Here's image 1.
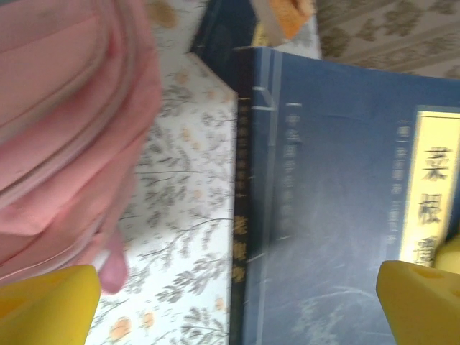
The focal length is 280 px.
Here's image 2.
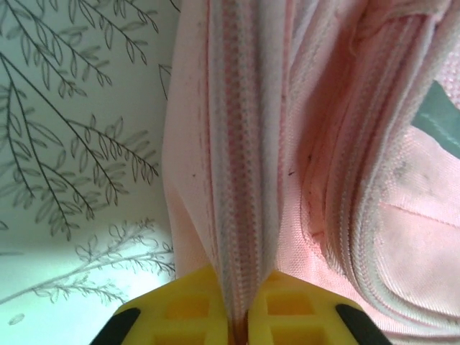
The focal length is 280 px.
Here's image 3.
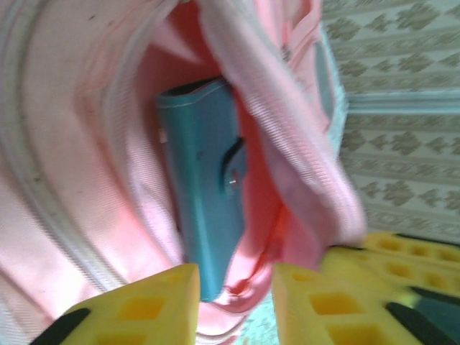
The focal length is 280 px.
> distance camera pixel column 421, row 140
73.7 centimeters
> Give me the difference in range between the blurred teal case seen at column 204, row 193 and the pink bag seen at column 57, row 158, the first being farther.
2.8 centimeters
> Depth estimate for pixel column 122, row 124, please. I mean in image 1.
18.5 centimeters
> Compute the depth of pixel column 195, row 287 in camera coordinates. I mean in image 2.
7.3 centimeters
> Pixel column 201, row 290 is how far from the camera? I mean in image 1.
31.2 centimeters
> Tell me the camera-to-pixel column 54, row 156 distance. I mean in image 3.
10.8 centimeters
